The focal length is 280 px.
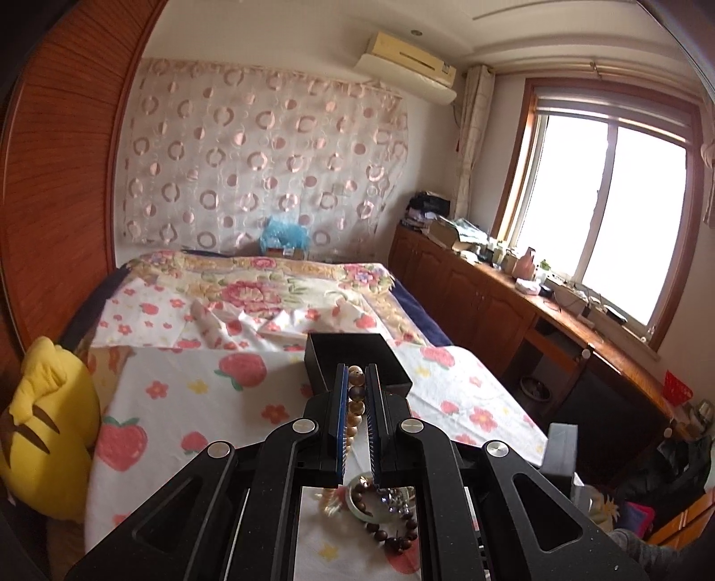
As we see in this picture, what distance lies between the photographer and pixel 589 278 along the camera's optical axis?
1295 mm

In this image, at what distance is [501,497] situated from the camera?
4.7cm

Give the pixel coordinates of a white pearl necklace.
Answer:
[355,385]

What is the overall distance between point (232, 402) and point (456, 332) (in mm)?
1659

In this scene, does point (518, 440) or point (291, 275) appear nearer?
point (518, 440)

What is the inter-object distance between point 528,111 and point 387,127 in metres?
1.18

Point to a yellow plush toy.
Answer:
(44, 429)

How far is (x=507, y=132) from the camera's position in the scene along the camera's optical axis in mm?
1640

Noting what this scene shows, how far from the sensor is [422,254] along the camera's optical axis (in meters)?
2.10

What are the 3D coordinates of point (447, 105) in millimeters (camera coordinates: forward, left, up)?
(1945, -830, 1826)

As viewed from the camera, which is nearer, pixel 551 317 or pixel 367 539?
pixel 367 539

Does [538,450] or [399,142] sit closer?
[538,450]

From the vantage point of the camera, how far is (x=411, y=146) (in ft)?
6.77

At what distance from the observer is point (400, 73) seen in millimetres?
1576

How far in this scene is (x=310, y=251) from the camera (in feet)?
7.29

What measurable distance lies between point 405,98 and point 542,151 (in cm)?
120.5

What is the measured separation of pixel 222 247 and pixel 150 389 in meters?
1.90

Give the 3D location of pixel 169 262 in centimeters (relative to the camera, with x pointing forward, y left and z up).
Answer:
(111.1, 92.1, 20.7)

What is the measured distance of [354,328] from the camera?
0.95 m
